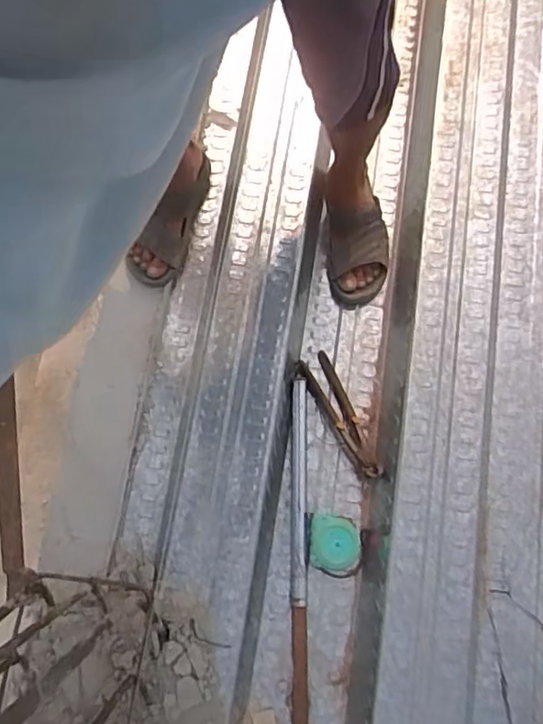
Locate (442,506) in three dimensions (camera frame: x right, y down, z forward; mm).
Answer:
(266, 225, 928)

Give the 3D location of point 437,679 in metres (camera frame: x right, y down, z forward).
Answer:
(0.240, 0.460, 0.862)

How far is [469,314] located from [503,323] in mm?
103

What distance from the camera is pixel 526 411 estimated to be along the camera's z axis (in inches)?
40.33

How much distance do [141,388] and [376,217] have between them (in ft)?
1.656

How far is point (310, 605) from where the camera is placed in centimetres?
92.9

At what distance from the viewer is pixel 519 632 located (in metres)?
0.934

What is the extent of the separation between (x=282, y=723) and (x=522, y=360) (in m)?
0.709

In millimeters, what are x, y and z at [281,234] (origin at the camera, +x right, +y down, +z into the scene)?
(16, -223, 1022)

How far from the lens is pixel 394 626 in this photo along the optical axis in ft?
2.889

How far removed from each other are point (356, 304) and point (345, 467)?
0.288 metres

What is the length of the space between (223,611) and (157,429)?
0.997 feet

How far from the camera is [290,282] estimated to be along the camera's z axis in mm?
998

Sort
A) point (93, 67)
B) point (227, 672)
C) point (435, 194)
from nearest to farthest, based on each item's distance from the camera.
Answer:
1. point (93, 67)
2. point (227, 672)
3. point (435, 194)

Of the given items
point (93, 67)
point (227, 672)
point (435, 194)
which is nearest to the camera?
point (93, 67)

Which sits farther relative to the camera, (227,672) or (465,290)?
(465,290)

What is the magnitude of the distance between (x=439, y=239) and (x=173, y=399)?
53.6 centimetres

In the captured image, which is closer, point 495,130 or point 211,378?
point 211,378

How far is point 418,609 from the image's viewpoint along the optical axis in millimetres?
884

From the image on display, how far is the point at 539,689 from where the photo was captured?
3.004ft

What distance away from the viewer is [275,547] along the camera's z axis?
0.941m

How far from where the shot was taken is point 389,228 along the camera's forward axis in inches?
43.16
